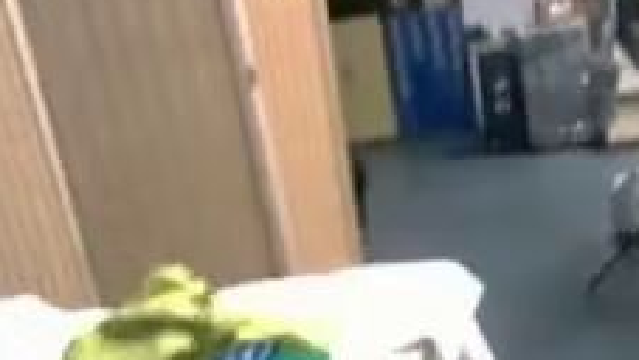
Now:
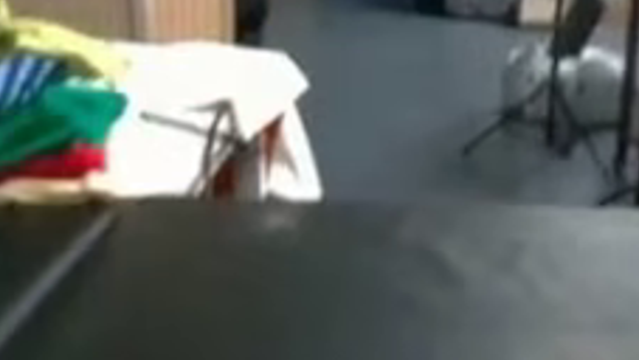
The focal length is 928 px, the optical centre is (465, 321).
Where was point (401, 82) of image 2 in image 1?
[509, 227]
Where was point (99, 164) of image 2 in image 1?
out of view
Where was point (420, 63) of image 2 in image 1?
[523, 203]
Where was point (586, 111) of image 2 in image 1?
out of view
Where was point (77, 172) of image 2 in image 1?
out of view
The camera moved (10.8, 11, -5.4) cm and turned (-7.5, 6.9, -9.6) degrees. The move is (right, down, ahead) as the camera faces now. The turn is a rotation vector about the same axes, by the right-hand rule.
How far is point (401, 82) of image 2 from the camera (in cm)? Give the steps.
Same point in image 1: (509, 227)
Lens distortion: small
Without the rotation = (509, 227) rotated by (7.5, -6.9, 9.6) degrees = (423, 102)
Shift in x = 423 - 401 = 22 px
Pixels from centre = 423 - 465 = -42 px
Depth = (focal length · move right - pixels from centre · move ahead) / shift = (928 · 10.8 - (-42) · (-5.4)) / 22 = (10022.4 - 226.8) / 22 = 9795.6 / 22 = 445.3 cm
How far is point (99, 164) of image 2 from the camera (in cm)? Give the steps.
Same point in image 1: out of view, so can't triangulate
Estimated depth ≈ 72.5 cm
